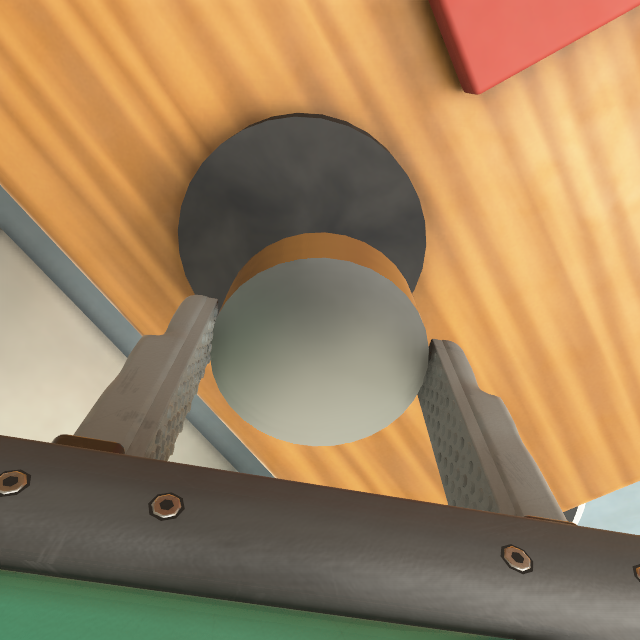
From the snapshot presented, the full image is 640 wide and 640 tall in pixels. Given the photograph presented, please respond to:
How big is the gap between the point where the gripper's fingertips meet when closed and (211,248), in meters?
0.133

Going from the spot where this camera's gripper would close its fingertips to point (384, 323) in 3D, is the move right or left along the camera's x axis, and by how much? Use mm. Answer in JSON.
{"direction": "right", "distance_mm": 20}

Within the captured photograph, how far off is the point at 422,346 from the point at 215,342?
6.5cm

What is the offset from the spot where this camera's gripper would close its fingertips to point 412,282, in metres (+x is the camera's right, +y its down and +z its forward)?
(0.052, -0.029, 0.116)

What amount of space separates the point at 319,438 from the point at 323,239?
0.225 ft

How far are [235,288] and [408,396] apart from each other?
0.067 m

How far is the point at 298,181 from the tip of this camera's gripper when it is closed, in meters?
0.122

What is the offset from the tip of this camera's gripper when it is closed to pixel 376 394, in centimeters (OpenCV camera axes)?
(1.8, 1.7, 0.0)

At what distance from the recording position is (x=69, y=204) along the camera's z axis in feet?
0.948

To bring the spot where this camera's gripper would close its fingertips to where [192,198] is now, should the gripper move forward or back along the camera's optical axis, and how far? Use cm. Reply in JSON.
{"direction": "forward", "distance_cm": 9.7}

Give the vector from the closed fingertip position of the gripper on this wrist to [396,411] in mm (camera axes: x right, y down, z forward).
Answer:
(26, 23, 3)

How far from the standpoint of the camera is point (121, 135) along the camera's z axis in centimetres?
27.1

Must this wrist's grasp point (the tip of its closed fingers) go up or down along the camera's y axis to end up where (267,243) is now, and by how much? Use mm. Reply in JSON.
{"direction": "up", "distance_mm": 50}

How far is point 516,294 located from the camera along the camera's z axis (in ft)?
1.019

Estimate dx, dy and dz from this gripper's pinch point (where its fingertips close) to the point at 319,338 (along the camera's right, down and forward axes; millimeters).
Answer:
(0, -2, -9)

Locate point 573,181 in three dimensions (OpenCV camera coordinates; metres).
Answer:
(0.142, -0.078, 0.279)

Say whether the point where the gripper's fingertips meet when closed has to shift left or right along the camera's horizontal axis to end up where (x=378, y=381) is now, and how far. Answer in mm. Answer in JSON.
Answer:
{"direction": "right", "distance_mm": 19}

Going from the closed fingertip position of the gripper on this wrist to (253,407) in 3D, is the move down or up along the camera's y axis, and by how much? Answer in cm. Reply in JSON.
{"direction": "down", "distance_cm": 2.1}

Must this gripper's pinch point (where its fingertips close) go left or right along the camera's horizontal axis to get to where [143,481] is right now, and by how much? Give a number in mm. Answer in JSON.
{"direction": "left", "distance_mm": 26}

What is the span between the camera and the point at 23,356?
942 millimetres
